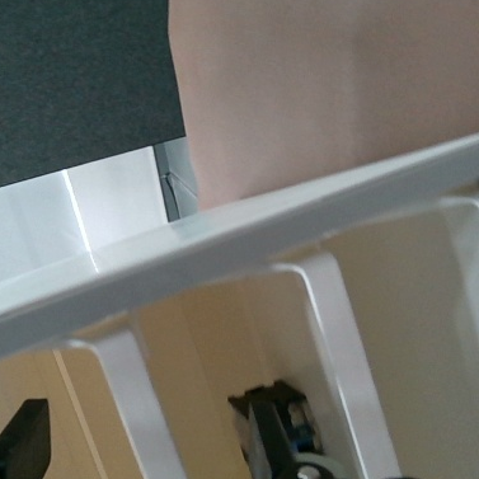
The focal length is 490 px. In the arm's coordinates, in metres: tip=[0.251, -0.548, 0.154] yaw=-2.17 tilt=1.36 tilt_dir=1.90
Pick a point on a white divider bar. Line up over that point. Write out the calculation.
White divider bar: pixel (149, 451)
Going straight down, the gripper lands at: (320, 370)
Gap right in the picture ≈ 0.008 m, after correcting for the viewing angle (in raw pixels, the point is left of the landing spot)
Gap up in the picture ≈ 0.020 m, after correcting for the viewing angle (in raw pixels, the point is below the landing spot)
Picture right, in the arm's axes = (cos(yaw), sin(yaw)) = (cos(-2.17), sin(-2.17)) = (-0.564, -0.826)
Picture up, in the arm's axes = (-sin(yaw), cos(yaw)) = (0.826, -0.564)
Move = gap right * picture right + gap up * picture up = 0.008 * (-0.564, -0.826) + 0.020 * (0.826, -0.564) = (0.012, -0.018) m
Target = tip + move = (0.251, -0.548) + (0.012, -0.018) = (0.263, -0.566) m
Length of the move = sqrt(0.012^2 + (-0.018)^2) = 0.022 m
Lined up before moving (within 0.02 m)? 0.022 >= 0.02, so no
